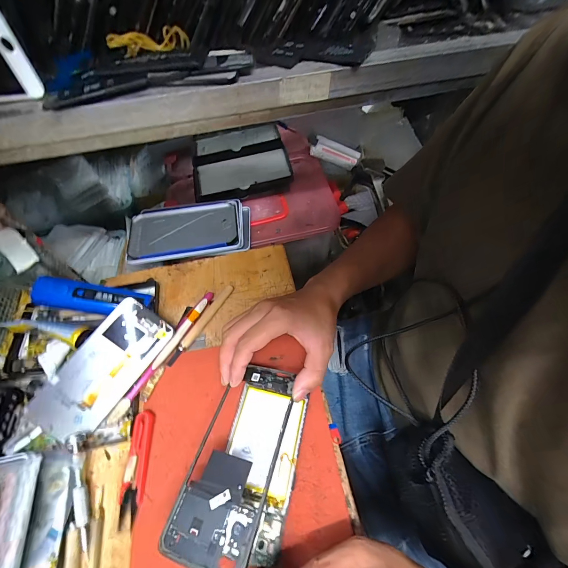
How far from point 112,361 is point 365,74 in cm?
40.4

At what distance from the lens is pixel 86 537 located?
10.61 inches

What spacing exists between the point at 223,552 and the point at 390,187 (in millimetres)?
462

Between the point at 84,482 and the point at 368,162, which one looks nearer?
the point at 84,482

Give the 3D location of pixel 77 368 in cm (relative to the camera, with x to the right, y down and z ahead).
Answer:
(-23.4, 9.6, 32.7)

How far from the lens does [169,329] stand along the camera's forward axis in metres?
0.356

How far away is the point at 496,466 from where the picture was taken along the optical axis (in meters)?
0.292

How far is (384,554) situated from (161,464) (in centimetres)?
22.1

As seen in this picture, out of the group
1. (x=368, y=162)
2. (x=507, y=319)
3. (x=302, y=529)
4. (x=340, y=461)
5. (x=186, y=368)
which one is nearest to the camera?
(x=507, y=319)

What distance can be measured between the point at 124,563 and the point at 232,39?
1.669 feet

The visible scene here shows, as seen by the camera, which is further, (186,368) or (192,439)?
(186,368)

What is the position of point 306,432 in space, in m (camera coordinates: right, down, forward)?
(0.024, 0.159, 0.309)

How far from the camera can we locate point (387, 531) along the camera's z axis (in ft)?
1.280

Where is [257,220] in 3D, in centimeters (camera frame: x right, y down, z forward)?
(-4.8, -11.6, 52.6)

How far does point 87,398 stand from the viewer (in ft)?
1.039

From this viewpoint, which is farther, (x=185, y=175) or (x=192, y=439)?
(x=185, y=175)

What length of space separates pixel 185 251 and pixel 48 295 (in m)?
0.179

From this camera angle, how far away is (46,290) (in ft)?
1.137

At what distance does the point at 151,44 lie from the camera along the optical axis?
27.0 cm

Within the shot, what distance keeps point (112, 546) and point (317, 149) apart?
629mm

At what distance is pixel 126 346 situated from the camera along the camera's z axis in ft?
1.118

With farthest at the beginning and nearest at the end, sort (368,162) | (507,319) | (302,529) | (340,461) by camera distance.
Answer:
(368,162) → (340,461) → (302,529) → (507,319)

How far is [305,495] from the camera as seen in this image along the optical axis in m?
0.281
